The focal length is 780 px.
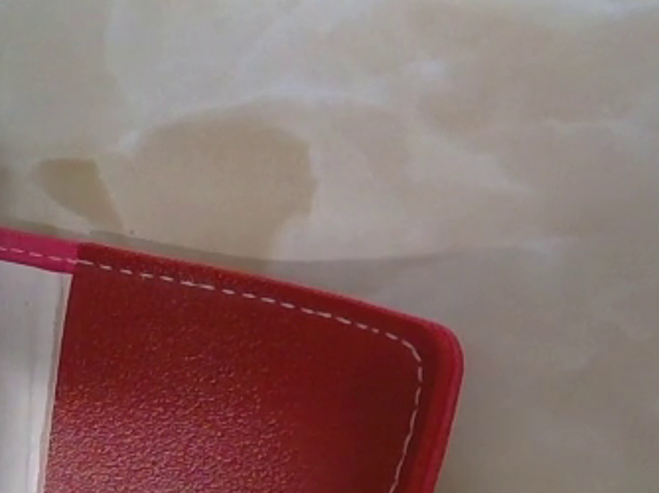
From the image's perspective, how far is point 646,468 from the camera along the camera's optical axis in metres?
0.093

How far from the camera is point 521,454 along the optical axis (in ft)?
0.317

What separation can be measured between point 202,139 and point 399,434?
4.7cm

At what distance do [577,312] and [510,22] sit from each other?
3.6 centimetres

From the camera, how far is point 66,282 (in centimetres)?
10.9

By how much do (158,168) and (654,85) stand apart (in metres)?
0.064

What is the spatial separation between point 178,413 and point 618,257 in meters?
0.061

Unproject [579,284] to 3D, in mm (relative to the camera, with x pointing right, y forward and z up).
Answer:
(31, 94, -5)

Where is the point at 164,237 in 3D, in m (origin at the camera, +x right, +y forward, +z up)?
(-0.022, 0.108, 0.001)

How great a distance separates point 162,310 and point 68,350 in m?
0.016

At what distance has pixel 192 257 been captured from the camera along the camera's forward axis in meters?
0.107

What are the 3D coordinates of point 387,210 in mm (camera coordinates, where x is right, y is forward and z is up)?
(8, 100, 5)

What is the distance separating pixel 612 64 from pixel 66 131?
0.239ft

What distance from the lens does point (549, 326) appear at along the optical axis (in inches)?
3.76

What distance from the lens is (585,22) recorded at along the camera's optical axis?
3.69 inches

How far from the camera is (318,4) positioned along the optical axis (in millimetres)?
102

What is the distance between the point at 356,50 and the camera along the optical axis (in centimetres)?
10.1

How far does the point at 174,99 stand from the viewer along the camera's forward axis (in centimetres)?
10.7
